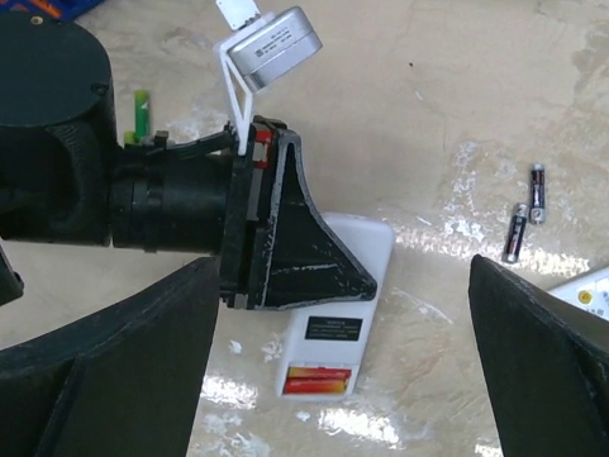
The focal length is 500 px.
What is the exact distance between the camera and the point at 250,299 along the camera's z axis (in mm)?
271

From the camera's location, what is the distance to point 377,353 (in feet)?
1.176

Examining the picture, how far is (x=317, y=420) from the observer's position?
0.360m

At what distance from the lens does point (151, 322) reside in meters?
0.102

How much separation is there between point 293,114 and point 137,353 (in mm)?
324

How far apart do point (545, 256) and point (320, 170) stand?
17.8 cm

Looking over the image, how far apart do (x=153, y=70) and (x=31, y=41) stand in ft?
0.823

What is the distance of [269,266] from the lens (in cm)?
27.4

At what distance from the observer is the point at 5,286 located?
23.9cm

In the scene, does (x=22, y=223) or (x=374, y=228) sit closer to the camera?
(x=22, y=223)

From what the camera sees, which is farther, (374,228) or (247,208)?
(374,228)

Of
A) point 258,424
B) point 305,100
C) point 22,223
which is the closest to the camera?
point 22,223

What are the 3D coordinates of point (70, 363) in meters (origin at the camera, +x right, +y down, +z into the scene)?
(-0.034, 0.020, 0.076)

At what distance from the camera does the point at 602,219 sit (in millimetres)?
340

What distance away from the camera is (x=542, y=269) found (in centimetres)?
34.4

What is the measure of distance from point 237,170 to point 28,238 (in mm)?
106

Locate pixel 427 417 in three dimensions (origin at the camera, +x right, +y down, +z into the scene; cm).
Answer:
(8.6, 13.1, 34.5)

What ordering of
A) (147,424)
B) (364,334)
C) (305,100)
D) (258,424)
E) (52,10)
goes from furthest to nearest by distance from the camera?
(52,10)
(305,100)
(258,424)
(364,334)
(147,424)

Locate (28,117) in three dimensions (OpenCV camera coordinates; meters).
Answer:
(-0.094, -0.038, 0.177)

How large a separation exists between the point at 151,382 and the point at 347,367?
251mm

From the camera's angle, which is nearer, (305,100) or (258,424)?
(258,424)

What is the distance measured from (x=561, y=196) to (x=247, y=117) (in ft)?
0.790

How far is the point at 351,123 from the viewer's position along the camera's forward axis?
38.8 centimetres
